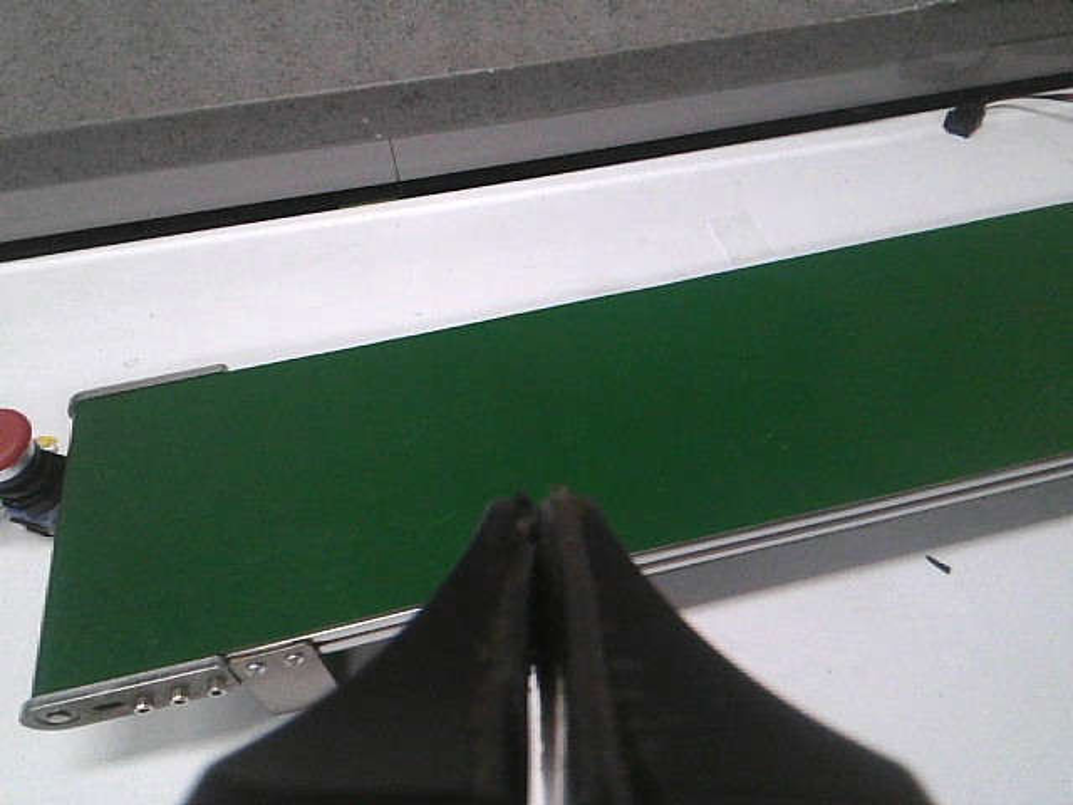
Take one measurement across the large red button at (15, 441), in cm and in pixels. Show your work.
Physical size ≈ 2.7 cm
Endpoints: (15, 411), (15, 463)
Size in pixels = 463 - 411 = 52 px
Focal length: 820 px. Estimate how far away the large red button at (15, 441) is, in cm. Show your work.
Depth = focal length * physical size / size in pixels = 820 * 2.7 / 52 = 42.6 cm
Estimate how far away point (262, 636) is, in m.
0.334
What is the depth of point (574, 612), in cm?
8.5
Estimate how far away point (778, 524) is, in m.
0.354
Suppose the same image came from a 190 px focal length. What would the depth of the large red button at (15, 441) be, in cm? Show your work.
Depth = focal length * physical size / size in pixels = 190 * 2.7 / 52 = 9.9 cm
